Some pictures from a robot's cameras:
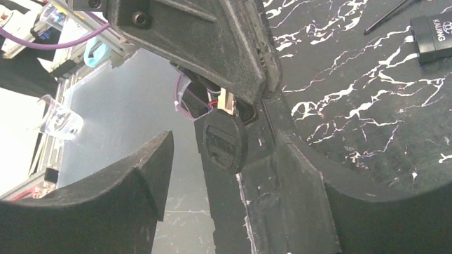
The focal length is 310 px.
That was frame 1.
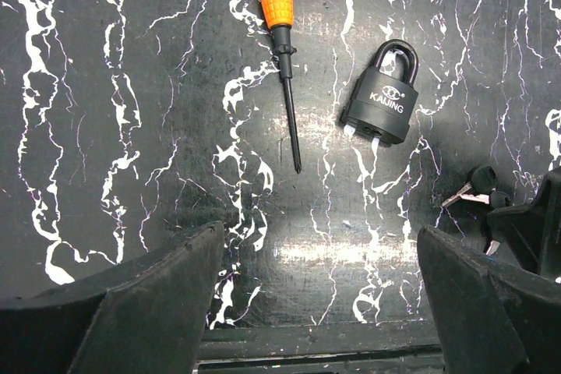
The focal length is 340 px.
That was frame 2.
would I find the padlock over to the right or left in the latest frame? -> right
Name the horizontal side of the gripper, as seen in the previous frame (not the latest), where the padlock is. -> right
